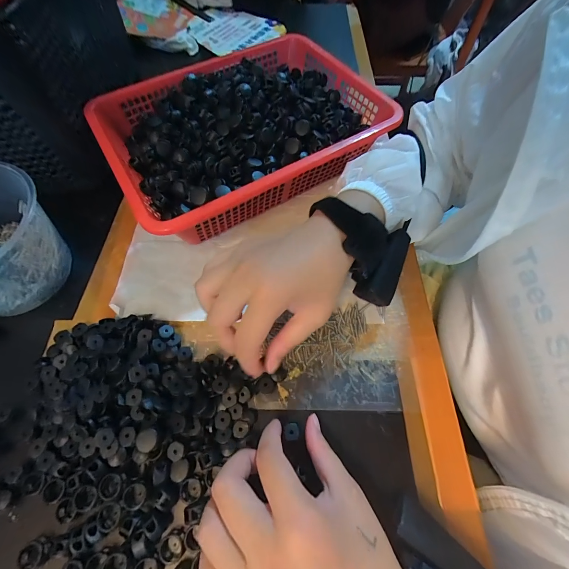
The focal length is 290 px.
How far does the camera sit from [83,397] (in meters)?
0.230

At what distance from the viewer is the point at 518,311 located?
0.596ft

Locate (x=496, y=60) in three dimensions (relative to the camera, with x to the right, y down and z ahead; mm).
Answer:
(175, -184, 239)

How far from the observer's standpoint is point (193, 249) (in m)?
0.325

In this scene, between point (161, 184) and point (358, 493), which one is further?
point (161, 184)

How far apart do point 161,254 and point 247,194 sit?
129 millimetres

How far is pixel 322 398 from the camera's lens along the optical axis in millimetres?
255

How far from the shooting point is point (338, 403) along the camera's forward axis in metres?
0.253

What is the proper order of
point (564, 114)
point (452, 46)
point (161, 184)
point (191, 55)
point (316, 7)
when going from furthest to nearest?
1. point (452, 46)
2. point (316, 7)
3. point (191, 55)
4. point (161, 184)
5. point (564, 114)

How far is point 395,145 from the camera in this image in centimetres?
29.0

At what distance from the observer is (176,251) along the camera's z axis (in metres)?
0.328

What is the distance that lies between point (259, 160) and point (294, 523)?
0.959 ft

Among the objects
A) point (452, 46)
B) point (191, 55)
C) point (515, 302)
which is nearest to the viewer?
point (515, 302)

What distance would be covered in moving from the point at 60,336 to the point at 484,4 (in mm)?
1395

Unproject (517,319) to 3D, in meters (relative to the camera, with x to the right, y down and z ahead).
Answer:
(0.147, 0.022, 0.183)

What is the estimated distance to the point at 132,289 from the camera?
30.2cm

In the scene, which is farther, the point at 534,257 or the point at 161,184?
the point at 161,184

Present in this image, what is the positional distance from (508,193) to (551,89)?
0.173 feet

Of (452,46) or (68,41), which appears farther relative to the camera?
(452,46)

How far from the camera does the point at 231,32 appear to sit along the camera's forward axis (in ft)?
1.796

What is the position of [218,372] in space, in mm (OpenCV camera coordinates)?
(-58, 76, 253)

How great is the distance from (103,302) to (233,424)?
0.179 meters

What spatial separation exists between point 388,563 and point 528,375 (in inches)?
5.37
